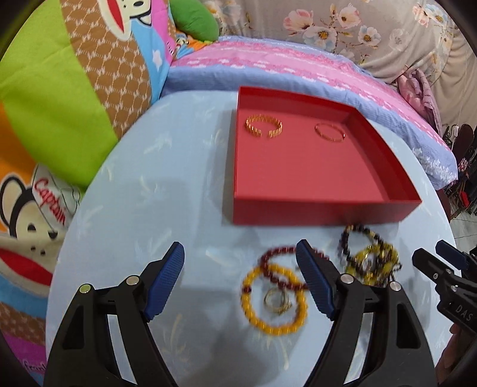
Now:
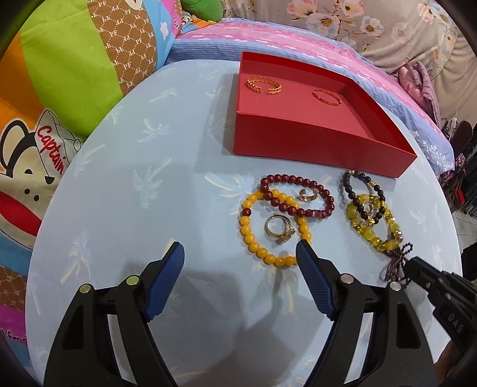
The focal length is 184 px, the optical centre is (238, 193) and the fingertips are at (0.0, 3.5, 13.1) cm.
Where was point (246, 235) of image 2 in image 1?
[247, 312]
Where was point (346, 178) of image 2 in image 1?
[345, 239]
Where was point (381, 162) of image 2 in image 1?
[384, 215]
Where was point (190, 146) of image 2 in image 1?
[189, 215]
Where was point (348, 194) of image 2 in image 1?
[346, 256]
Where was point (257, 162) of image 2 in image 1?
[257, 233]
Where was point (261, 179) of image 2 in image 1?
[261, 256]
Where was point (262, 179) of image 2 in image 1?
[261, 256]
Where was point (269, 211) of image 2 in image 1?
[269, 285]
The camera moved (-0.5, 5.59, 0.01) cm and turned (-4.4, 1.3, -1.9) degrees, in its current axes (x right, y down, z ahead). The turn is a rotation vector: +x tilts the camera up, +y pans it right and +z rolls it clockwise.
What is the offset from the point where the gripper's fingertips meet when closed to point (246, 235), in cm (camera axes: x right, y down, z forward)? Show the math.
In image 1: (247, 312)
Lens distortion: too large to triangulate
Depth by eye ≈ 13.5 cm
Right of the camera = (x − centre x) × depth / focal length = (246 − 238) × 13.5 / 184 = 0.6 cm
Down from the camera = (y − centre y) × depth / focal length = (235 − 193) × 13.5 / 184 = 3.1 cm
From the fingertips = (right, down, depth) − fingertips = (0.6, 3.1, 13.5) − (0.0, 3.5, 13.1) = (0.6, -0.4, 0.4) cm
Between the fingers? maybe
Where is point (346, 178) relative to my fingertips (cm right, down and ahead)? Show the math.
In image 1: (345, 239)
Lens distortion: too large to triangulate
Depth by eye ≈ 17.1 cm
Right of the camera ≈ 11.6 cm
Down from the camera ≈ -1.6 cm
From the fingertips = (right, down, depth) − fingertips = (11.6, -1.6, 17.1) − (0.0, 3.5, 13.1) = (11.6, -5.1, 4.0) cm
Between the fingers? no
